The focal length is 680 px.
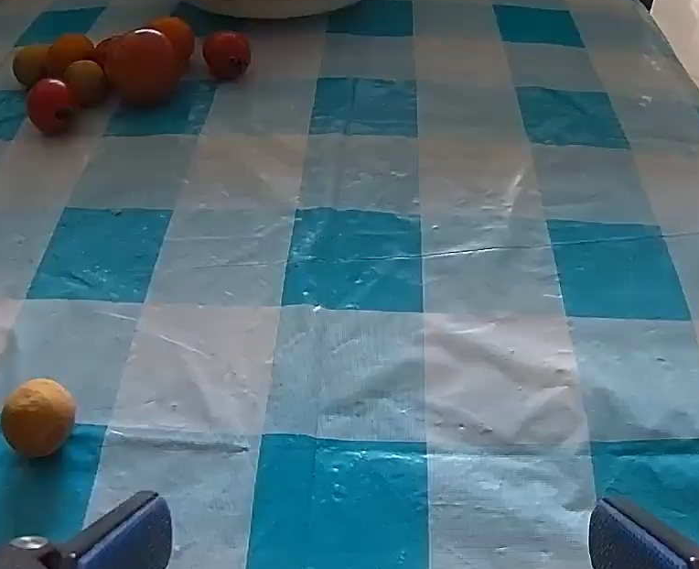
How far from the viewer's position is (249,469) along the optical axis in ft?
0.708

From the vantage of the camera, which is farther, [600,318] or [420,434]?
[600,318]

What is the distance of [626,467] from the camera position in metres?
0.213

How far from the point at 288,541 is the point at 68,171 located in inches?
8.75

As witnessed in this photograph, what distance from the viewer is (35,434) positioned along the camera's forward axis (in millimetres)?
207

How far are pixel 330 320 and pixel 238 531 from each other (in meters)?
0.090

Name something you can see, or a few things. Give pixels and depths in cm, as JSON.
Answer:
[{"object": "tablecloth", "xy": [358, 185], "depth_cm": 31.2}]

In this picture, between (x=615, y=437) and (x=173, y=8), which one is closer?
(x=615, y=437)

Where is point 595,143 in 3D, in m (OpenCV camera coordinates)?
(0.128, -0.076, 0.337)

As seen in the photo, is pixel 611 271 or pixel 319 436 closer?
pixel 319 436

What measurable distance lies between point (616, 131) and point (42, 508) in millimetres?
326

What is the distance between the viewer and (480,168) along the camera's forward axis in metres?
0.321

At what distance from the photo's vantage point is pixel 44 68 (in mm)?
372

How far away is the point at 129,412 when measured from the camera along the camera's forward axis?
0.230 meters

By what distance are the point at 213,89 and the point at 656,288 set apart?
0.841 feet

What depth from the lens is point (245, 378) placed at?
24.1 cm

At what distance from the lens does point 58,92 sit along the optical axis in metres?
0.334

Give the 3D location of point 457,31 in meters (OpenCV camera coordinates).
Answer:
(0.069, -0.166, 0.420)
